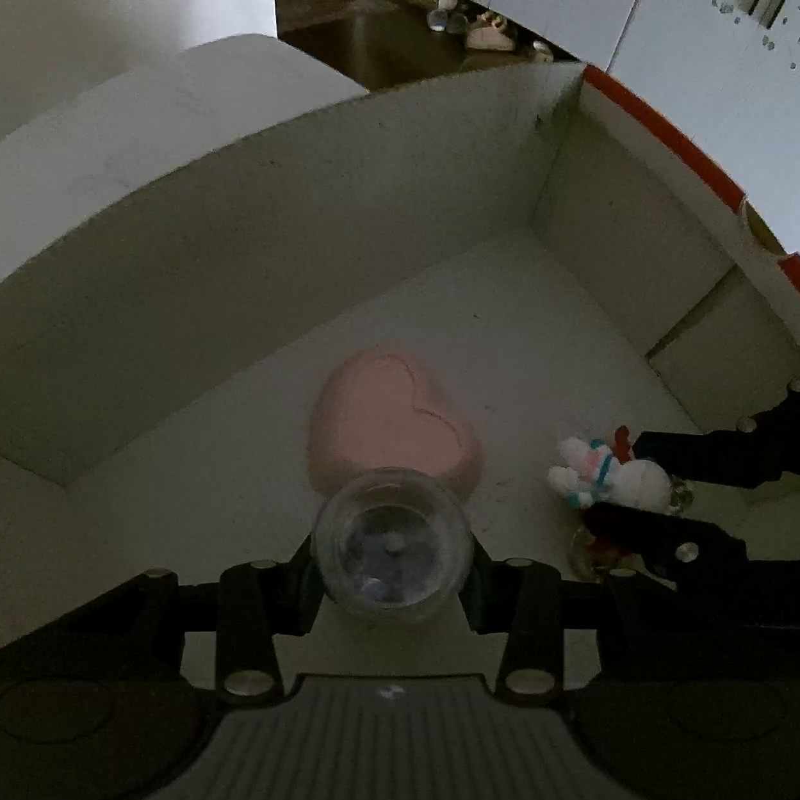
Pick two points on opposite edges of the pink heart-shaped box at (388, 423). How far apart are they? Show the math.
Real span ≈ 6.1 cm
Edges: (309, 421), (472, 427)
Span in the image = √((472 − 309)² + (427 − 421)²) = 163 px
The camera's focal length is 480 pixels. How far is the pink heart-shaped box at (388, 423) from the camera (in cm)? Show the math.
Distance = focal length × real span ÷ span in the image = 480 × 6.1 ÷ 163 = 18.0 cm
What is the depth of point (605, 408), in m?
0.204
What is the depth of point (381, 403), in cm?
17.3
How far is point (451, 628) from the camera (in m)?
0.168
